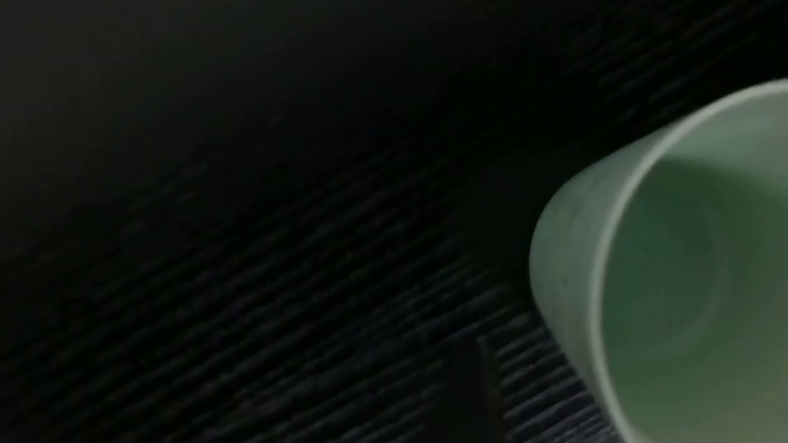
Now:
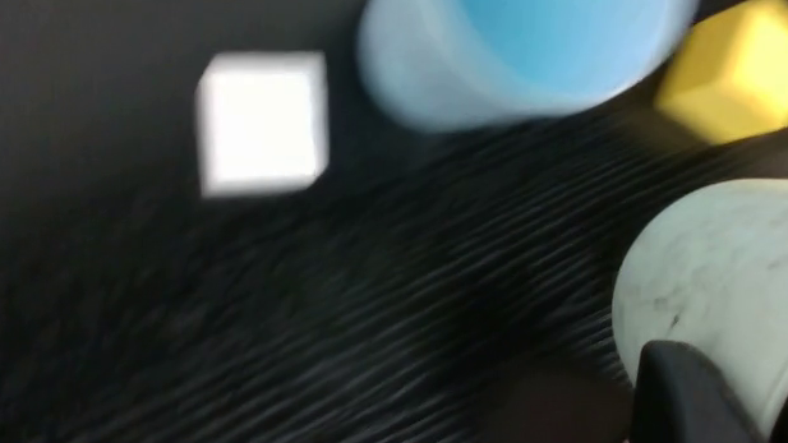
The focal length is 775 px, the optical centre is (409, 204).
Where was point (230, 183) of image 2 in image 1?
out of view
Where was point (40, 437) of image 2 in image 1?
[272, 232]
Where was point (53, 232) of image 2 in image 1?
[251, 8]
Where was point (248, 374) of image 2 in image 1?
[485, 154]
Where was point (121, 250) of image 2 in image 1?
[327, 22]
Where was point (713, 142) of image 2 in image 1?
out of view
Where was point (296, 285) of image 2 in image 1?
[530, 45]
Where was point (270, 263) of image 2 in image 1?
[495, 21]
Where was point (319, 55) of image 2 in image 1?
out of view
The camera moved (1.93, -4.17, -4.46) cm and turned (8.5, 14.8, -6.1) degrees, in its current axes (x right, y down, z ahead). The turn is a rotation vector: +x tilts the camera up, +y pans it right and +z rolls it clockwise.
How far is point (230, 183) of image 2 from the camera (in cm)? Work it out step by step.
In image 1: out of view, so can't triangulate
Estimated depth ≈ 26.0 cm
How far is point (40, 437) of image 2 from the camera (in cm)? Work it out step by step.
In image 1: (272, 232)
Lens distortion: small
Without the rotation = (272, 232) rotated by (-8.5, -14.8, 6.1) degrees = (37, 329)
Parallax in y = 329 - 437 = -108 px
Pixels from centre = 329 - 204 = 125 px
Depth = (focal length · move down - pixels from centre · move ahead) / parallax = (775 · (-4.17) - 125 · (-4.46)) / (-108) = (-3231.75 - (-557.5)) / (-108) = -2674.25 / (-108) = 24.8 cm
